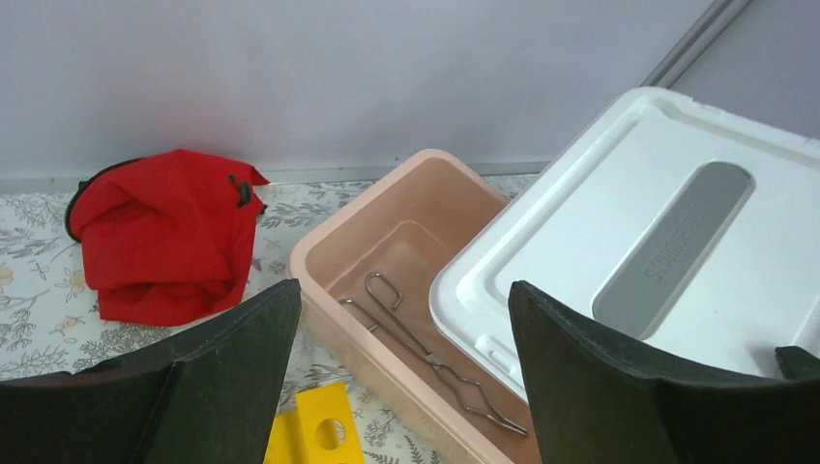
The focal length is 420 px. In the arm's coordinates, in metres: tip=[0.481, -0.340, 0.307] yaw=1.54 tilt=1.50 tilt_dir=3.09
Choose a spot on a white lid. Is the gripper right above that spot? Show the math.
White lid: at (661, 229)
Where the gripper would land: (324, 414)
Error right in the image ≈ 0.193 m
Error up in the image ≈ 0.098 m
Image right, in the arm's axes = (cos(yaw), sin(yaw)) = (cos(1.54), sin(1.54)) = (0.031, 1.000)
Image up, in the arm's axes = (-sin(yaw), cos(yaw)) = (-1.000, 0.031)
Move = error right × image right + error up × image up = 0.193 × (0.031, 1.000) + 0.098 × (-1.000, 0.031) = (-0.092, 0.196) m
Goal = tip + move = (0.481, -0.340) + (-0.092, 0.196) = (0.389, -0.144) m
Distance to move = √((-0.092)² + 0.196²) = 0.217 m
Lined up (within 0.02 m)? 0.217 ≥ 0.02, so no
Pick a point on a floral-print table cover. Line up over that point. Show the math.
Floral-print table cover: at (58, 337)
Where the gripper would land: (324, 414)
Error right in the image ≈ -0.230 m
Error up in the image ≈ 0.065 m
Image right, in the arm's axes = (cos(yaw), sin(yaw)) = (cos(1.54), sin(1.54)) = (0.031, 1.000)
Image up, in the arm's axes = (-sin(yaw), cos(yaw)) = (-1.000, 0.031)
Move = error right × image right + error up × image up = -0.230 × (0.031, 1.000) + 0.065 × (-1.000, 0.031) = (-0.072, -0.228) m
Goal = tip + move = (0.481, -0.340) + (-0.072, -0.228) = (0.409, -0.568) m
Distance to move = √((-0.072)² + (-0.228)²) = 0.239 m
Already lined up (within 0.02 m)? 0.239 ≥ 0.02, so no
